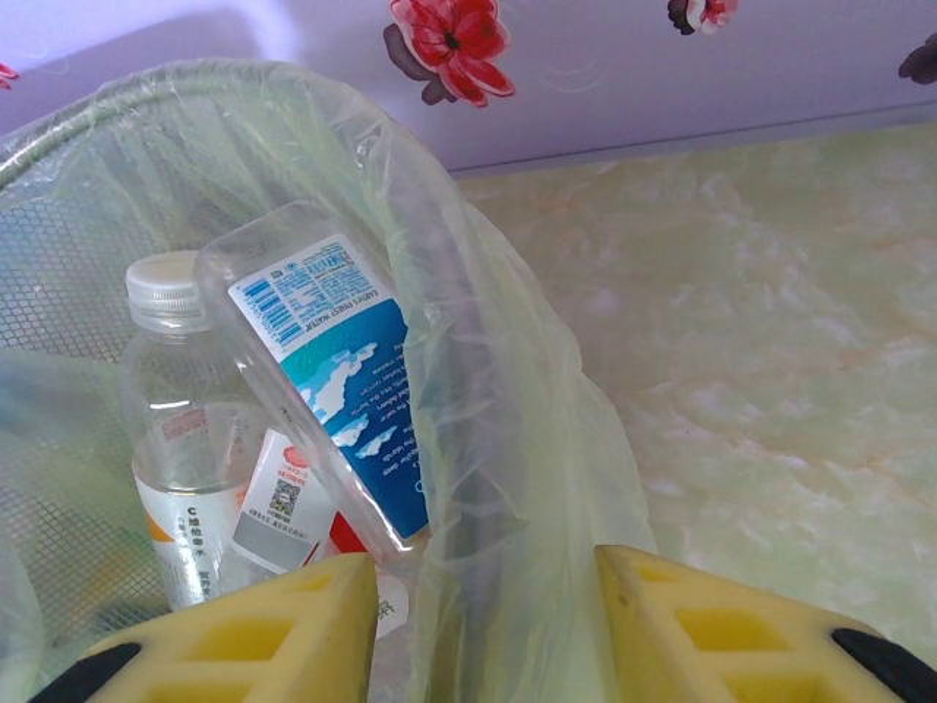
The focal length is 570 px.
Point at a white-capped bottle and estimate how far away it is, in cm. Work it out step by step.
Location: (196, 423)
Endpoints: (166, 253), (221, 556)
Span in the image = √((221 - 166)² + (556 - 253)²) = 308 px
Real span ≈ 12.7 cm
Distance from the camera = focal length × real span / span in the image = 570 × 12.7 / 308 = 23.5 cm
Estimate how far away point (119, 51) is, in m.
0.43
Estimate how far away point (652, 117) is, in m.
0.41
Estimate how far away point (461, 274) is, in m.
0.09
